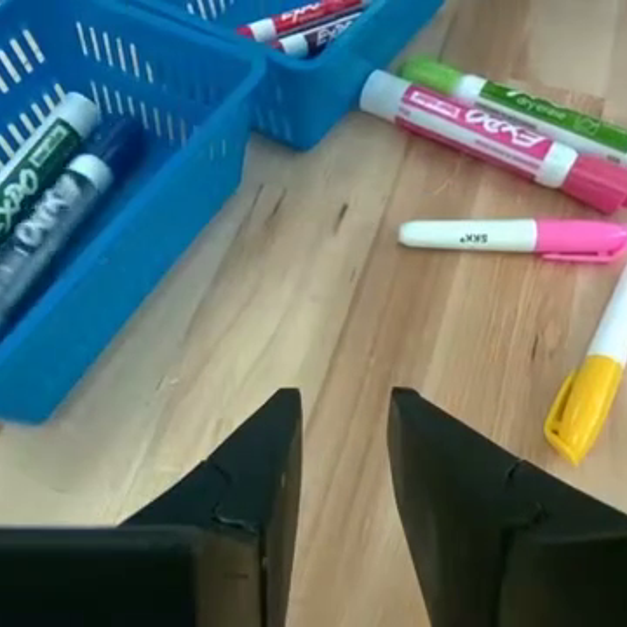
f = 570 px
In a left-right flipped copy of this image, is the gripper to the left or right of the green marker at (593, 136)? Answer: Right.
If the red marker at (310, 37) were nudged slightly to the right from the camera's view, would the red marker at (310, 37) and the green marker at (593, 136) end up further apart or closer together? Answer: Closer together.
